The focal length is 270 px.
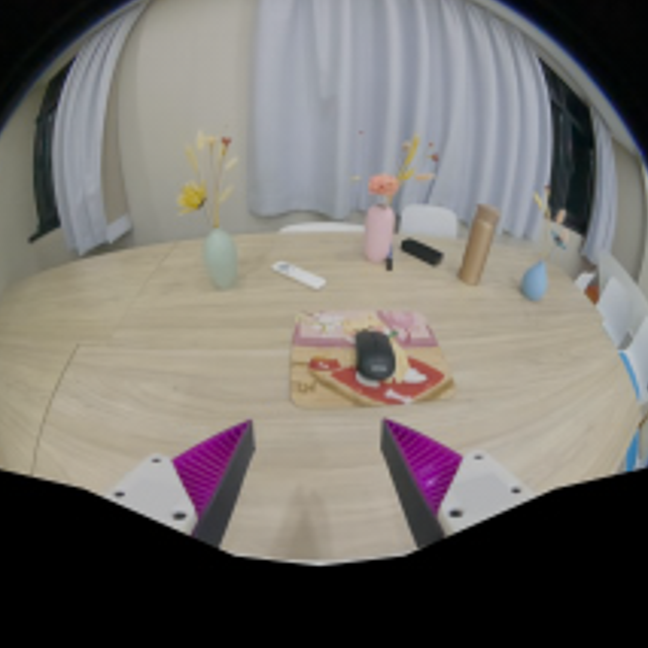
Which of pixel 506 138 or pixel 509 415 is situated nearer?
pixel 509 415

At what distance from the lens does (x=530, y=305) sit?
1.900ft

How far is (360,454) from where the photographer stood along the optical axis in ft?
0.988

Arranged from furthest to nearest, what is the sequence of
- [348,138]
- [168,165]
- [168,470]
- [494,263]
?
[168,165]
[348,138]
[494,263]
[168,470]

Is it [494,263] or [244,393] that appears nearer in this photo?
[244,393]

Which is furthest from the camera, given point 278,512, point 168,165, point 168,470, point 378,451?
point 168,165

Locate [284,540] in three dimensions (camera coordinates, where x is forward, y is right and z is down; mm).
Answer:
(213, -42, 234)

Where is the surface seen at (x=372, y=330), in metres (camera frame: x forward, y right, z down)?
(0.472, 0.087, 0.011)

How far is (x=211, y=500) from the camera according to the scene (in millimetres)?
75

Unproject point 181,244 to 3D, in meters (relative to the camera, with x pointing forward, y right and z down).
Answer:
(0.748, -0.462, -0.257)

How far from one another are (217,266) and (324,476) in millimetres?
430

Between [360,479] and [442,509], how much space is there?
0.800 ft

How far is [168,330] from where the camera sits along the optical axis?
0.451m

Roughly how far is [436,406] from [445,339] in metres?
0.157

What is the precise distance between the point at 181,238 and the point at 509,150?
5.873 feet

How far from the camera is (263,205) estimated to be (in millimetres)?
1051

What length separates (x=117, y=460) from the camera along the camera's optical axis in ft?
0.800

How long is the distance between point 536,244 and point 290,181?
1.607 metres

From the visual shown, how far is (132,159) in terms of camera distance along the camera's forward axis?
2.646ft

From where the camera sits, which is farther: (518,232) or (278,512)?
(518,232)

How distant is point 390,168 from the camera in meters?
0.962

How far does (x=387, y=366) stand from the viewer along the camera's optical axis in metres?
0.372

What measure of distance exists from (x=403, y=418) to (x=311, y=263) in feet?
1.467
